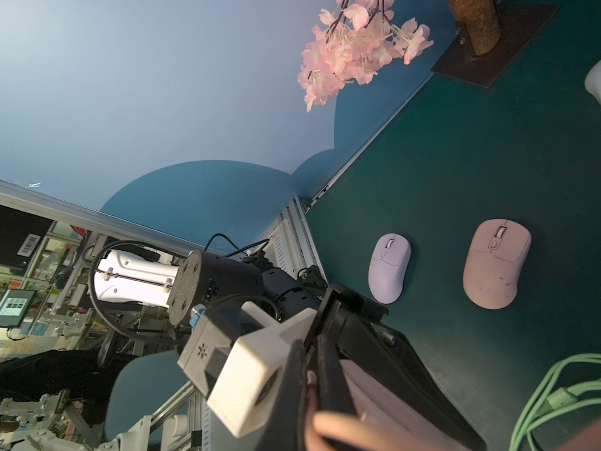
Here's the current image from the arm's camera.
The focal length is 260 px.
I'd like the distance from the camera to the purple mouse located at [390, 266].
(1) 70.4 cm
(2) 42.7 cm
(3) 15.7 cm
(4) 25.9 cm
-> (2)
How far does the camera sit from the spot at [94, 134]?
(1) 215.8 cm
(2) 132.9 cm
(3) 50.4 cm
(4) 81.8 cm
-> (3)
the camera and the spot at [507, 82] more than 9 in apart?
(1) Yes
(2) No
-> (1)
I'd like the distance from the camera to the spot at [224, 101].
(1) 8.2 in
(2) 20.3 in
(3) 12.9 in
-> (2)
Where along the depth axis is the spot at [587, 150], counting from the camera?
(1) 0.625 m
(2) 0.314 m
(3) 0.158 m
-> (2)
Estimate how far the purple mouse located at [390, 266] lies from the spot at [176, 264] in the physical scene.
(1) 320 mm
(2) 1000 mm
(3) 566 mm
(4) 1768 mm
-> (1)
